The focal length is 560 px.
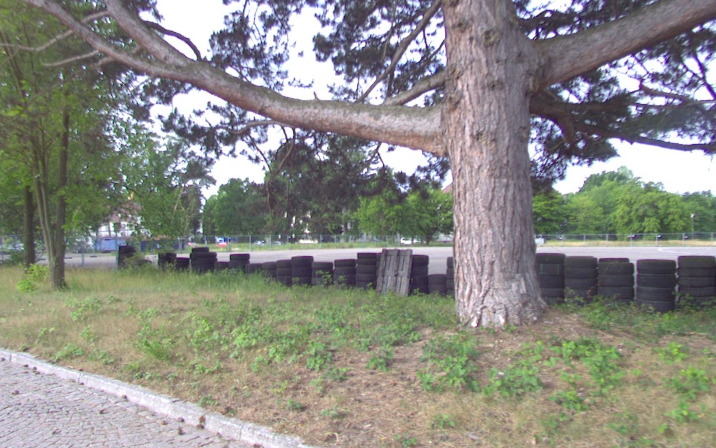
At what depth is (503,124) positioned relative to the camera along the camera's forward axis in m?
5.99

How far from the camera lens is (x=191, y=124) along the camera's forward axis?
41.0 ft

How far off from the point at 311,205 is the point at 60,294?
6031 mm

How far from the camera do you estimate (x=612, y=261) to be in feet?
37.4

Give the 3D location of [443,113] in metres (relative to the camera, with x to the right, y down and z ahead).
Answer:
(1.02, -1.30, 6.89)

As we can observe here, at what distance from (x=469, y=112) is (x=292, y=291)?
7915mm

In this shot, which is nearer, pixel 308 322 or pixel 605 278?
pixel 308 322

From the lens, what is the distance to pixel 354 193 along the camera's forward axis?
13.0 meters

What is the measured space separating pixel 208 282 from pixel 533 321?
10.9 metres

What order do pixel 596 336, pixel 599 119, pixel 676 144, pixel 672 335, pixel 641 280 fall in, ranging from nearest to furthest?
pixel 596 336 < pixel 672 335 < pixel 599 119 < pixel 676 144 < pixel 641 280

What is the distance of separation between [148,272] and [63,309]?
814 cm

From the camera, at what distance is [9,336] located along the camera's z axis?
7894mm

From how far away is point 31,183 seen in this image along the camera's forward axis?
1621 cm

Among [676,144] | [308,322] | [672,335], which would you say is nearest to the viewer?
[672,335]

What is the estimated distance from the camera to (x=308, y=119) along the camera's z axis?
8128mm

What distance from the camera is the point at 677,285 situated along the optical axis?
10.4 m

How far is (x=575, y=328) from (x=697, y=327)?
8.48ft

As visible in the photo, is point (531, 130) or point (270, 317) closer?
point (531, 130)

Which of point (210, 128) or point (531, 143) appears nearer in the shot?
point (531, 143)

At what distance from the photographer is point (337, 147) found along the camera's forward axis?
12.1m

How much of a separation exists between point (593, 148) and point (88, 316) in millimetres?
9724

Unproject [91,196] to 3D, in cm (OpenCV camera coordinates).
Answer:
(-696, -70, 1415)

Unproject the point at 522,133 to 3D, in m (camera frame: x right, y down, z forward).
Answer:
(1.76, -0.94, 6.14)
